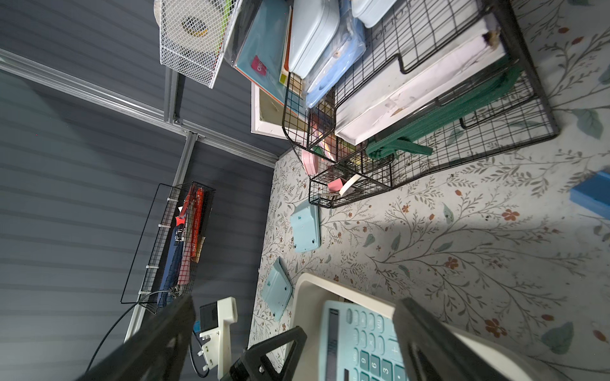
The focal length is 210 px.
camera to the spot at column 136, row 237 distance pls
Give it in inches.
Maybe 28.6 inches.
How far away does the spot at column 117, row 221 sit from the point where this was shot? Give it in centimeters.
Roughly 71.1 centimeters.
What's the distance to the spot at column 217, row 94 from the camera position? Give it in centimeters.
Somewhere near 69.7 centimeters.
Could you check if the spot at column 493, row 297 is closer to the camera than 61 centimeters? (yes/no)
yes
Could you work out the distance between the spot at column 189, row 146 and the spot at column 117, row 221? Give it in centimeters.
I'd say 34.2 centimeters.
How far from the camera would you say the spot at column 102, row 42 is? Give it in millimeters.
I'd estimate 573 millimeters.
